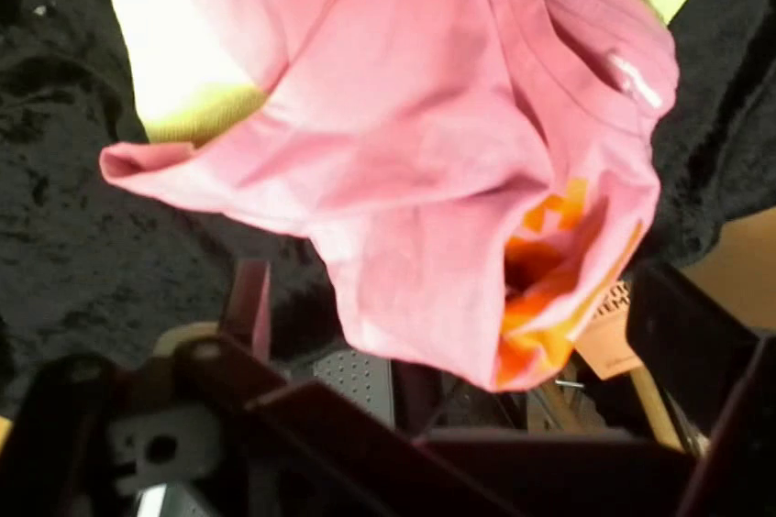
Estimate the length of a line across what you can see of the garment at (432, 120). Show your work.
Physical size ≈ 17.8 cm
Edges: (236, 63), (657, 186)
Size in the image = √((657 − 236)² + (186 − 63)²) = 439 px
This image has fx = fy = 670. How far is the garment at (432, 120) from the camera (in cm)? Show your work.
Depth = focal length × physical size ÷ size in the image = 670 × 17.8 ÷ 439 = 27.2 cm
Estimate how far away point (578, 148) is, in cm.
26.6
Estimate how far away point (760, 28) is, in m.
0.306
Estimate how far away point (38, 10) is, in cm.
30.7
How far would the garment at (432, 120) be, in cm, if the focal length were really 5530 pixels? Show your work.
Depth = focal length × physical size ÷ size in the image = 5530 × 17.8 ÷ 439 = 224.2 cm
